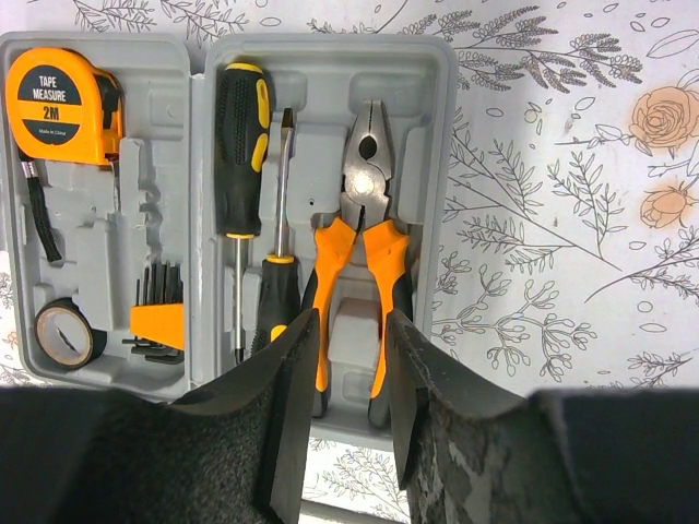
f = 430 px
| remaining stroke from the jaw tips to the black-and-yellow screwdriver at x=244, y=115 | 103 mm |
| fingertip distance (the pliers) | 83 mm |
| the black-and-yellow screwdriver at x=244, y=115 L/R of the jaws | left |
